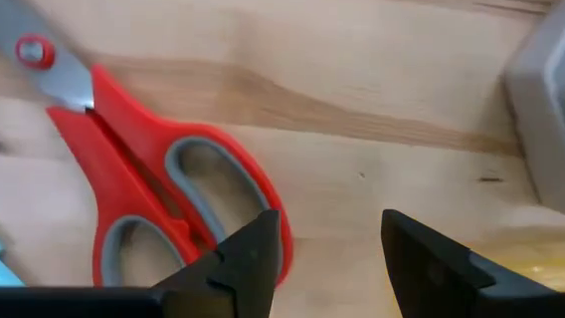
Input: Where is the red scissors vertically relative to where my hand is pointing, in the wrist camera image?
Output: According to the wrist camera, the red scissors sit relative to the claw's center line at 2.4 centimeters up.
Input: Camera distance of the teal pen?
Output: In this image, the depth of the teal pen is roughly 11.2 centimeters.
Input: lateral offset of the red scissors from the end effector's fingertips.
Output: In the left-right direction, the red scissors are displaced from the claw by 7.6 centimeters left.
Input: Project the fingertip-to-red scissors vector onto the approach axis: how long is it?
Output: The fingertips would draw even with the red scissors after a forward move of 1.6 centimeters.
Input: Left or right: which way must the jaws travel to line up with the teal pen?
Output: Relative to my fingers, the teal pen is on my left.
